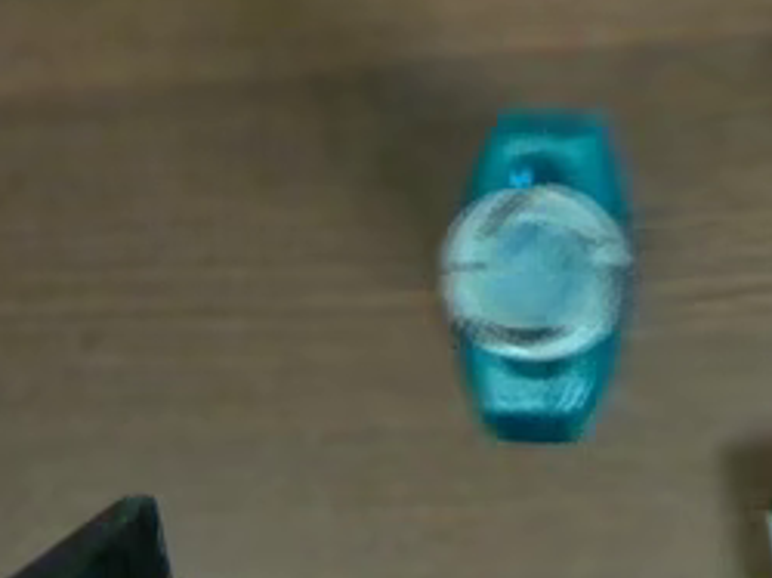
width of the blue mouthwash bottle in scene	0.034 m.
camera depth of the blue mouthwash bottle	0.178 m.
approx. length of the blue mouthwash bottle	0.073 m.
